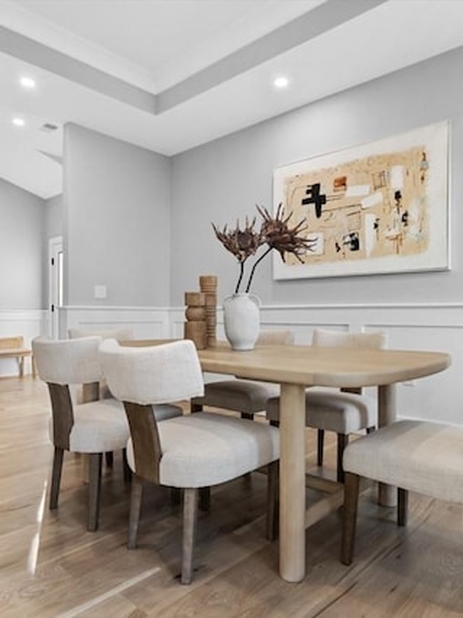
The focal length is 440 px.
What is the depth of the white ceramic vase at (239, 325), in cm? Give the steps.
Edges: (241, 293), (241, 351)
Physical size ~ 26.5 cm
Size in pixels = 351 - 293 = 58 px
Distance = focal length * physical size / size in pixels = 440 * 26.5 / 58 = 201.0 cm
